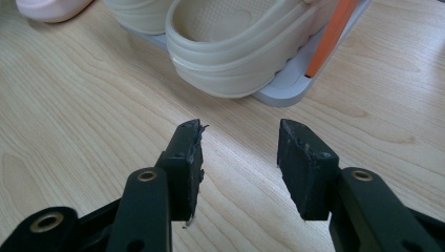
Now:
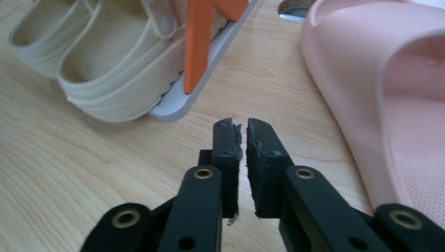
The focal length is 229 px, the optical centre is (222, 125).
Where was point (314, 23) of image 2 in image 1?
out of view
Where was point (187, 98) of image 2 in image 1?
[308, 82]
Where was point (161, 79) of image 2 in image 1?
[285, 53]
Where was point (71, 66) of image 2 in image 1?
[179, 17]
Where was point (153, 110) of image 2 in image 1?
[263, 90]
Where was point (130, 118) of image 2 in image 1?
[239, 95]
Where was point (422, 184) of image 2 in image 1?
out of view
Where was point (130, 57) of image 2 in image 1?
[269, 18]
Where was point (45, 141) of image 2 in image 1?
[122, 103]
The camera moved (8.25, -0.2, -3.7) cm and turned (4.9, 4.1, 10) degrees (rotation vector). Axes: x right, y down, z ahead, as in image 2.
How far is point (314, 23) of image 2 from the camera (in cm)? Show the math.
Match in image 1: out of view, so can't triangulate
Depth ~ 20.1 cm
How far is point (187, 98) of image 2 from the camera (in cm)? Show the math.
Match in image 1: (308, 82)
Lens distortion: small
With the camera's turn undone = (308, 82) rotated by (-4.9, -4.1, -10) degrees = (282, 90)
Shift in x = 282 - 187 = 95 px
Pixels from centre = 282 - 222 = 60 px
Depth = (focal length * move right - pixels from centre * move ahead) / shift = (229 * 8.25 - 60 * (-3.7)) / 95 = (1889.25 - (-222)) / 95 = 2111.25 / 95 = 22.2 cm
